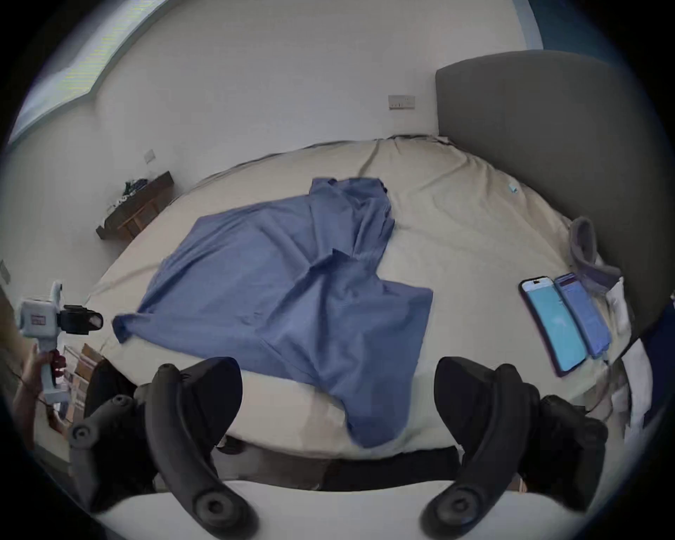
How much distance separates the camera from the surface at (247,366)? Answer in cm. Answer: 22.6 cm
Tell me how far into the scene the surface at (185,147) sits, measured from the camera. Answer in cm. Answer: 114.2 cm
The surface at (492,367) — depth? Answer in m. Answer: 0.169 m
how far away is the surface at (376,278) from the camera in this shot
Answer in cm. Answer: 28.1 cm
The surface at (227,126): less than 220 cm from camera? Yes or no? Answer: Yes
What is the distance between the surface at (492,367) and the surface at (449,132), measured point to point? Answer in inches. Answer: 50.9 in
